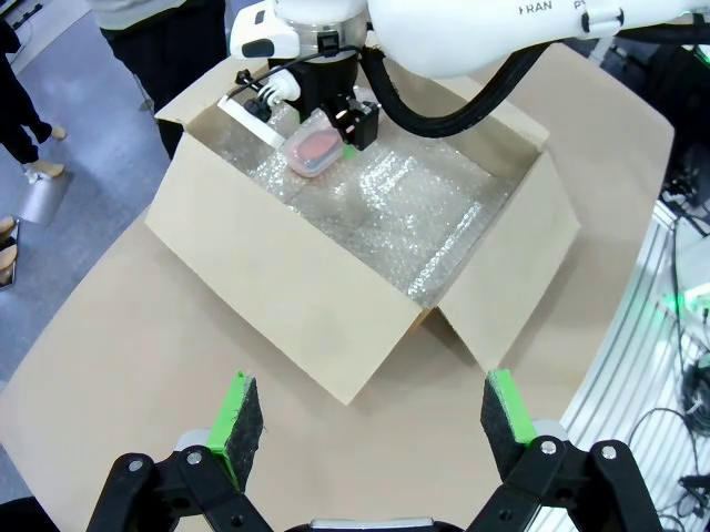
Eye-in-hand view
Question: Estimate the distance that separates the spot at pixel [24, 325] and the spot at pixel [436, 343].
a) 170.2 cm b) 548.6 cm c) 305.5 cm
Answer: a

Question: Depth estimate for the spot at pixel [24, 325], please.
a) 195.3 cm b) 127.5 cm
Answer: b

Question: Find the distance between the spot at pixel [575, 269] and the camera.
a) 48.8 cm b) 88.9 cm
Answer: a

Question: Does the spot at pixel [222, 88] appear deeper in the image than the spot at pixel [463, 486]?
a) No b) Yes
Answer: b

